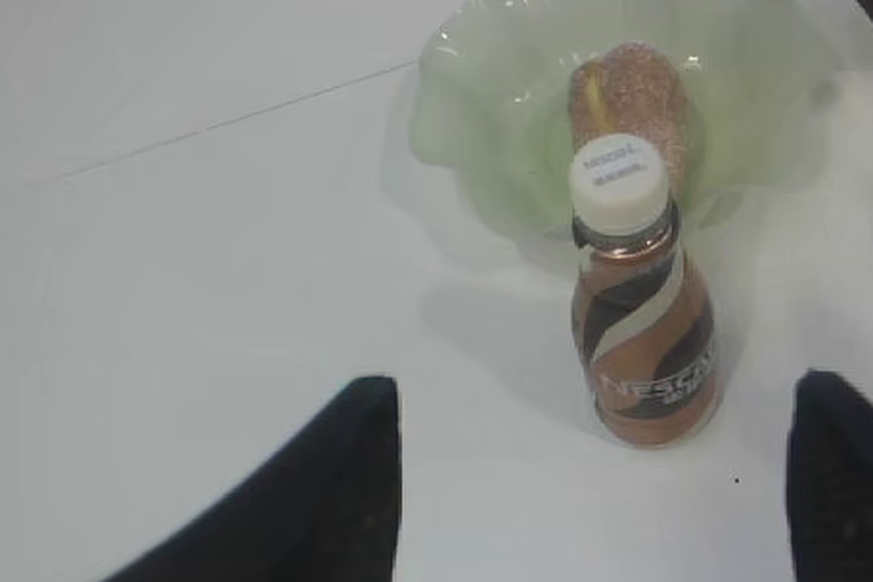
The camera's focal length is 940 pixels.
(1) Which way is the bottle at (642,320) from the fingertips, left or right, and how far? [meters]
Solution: 0.020 meters right.
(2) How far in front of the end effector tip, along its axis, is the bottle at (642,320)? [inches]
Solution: It's 7.8 inches.
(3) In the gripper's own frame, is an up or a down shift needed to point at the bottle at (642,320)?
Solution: You'd move down.
